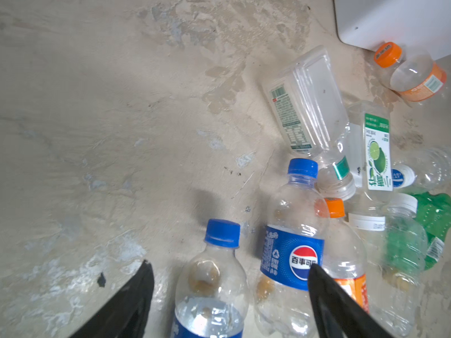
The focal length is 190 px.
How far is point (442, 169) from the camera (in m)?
0.274
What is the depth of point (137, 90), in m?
0.178
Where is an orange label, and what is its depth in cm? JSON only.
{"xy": [434, 82], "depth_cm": 30.2}
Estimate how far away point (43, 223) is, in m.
0.144
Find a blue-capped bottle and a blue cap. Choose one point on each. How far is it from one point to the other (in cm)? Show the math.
Blue-capped bottle: at (211, 291), depth ≈ 14.4 cm
Blue cap: at (223, 231), depth ≈ 16.1 cm
Gap in the image plane ≈ 3.8 cm
Depth gap = 16.1 - 14.4 = 1.7 cm
Straight-line distance = √(gap in the image plane² + depth gap²) = √(3.8² + 1.7²) = 4.2 cm
